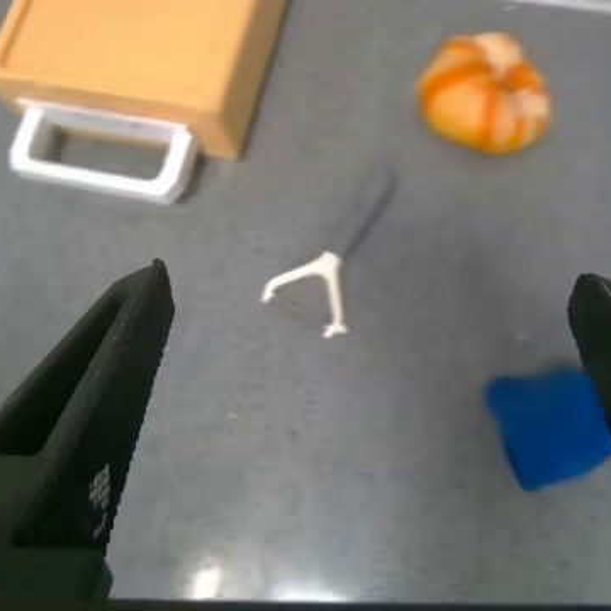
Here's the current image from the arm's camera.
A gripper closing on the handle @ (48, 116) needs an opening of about 2.5 inches.
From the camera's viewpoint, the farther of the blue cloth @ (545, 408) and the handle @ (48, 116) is the handle.
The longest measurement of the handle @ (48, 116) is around 6.0 inches.
